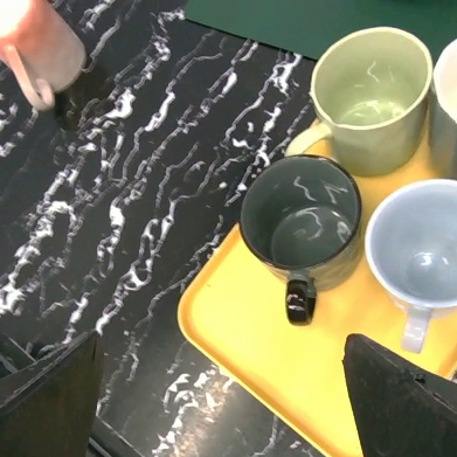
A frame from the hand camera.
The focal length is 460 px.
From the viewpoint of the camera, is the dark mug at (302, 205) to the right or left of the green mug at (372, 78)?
left
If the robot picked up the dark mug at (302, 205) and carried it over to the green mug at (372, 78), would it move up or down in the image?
up
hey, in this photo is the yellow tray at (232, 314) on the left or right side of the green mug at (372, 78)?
left
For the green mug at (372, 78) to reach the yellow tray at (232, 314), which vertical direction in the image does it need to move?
down
